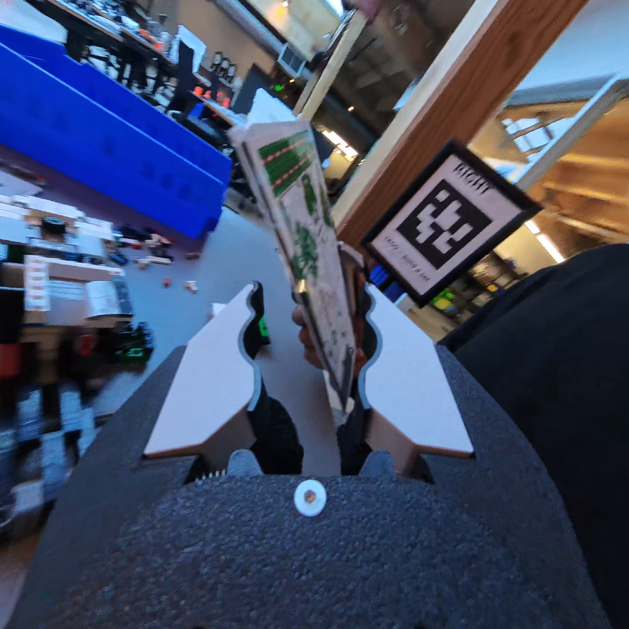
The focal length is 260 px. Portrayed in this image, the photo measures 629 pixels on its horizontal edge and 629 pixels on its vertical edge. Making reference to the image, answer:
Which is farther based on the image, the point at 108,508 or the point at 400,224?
the point at 400,224

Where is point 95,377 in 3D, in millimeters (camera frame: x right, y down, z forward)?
(-159, 46, 192)

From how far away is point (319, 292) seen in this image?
14.0 cm

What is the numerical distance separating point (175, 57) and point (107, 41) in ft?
4.707

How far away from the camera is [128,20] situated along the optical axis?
9.564 feet

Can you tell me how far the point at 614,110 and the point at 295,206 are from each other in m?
5.391

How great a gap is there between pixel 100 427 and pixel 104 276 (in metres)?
0.100

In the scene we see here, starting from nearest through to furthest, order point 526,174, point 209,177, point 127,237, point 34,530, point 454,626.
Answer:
point 454,626 < point 34,530 < point 127,237 < point 209,177 < point 526,174

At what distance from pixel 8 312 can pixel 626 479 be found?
388 mm

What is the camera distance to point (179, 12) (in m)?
4.880

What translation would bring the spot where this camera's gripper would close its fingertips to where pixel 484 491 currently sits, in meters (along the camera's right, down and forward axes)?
(0.035, 0.051, -0.098)

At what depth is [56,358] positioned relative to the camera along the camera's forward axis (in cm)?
16.7

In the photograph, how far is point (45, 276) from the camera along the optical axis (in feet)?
0.510

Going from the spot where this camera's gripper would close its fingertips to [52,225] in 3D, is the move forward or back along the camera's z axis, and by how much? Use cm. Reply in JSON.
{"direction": "forward", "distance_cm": 2.2}

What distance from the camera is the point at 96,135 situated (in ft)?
1.048

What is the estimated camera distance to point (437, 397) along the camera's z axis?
0.074 meters

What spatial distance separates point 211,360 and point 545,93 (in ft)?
10.928

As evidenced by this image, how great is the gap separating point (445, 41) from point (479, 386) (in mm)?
6072

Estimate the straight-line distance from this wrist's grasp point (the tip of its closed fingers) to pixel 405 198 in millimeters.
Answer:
619

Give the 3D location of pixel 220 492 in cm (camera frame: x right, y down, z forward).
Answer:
(-1.8, 3.4, 5.0)

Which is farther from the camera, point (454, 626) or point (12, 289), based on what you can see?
point (12, 289)

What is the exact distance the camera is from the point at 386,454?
0.060 metres

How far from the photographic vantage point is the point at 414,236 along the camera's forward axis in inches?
26.02

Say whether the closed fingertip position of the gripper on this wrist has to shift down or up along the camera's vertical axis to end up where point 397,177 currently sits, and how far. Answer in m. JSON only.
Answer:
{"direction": "up", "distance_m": 0.379}

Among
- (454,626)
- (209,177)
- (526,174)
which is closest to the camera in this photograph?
(454,626)

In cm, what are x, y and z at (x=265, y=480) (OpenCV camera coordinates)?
(-1.0, 3.3, 5.2)
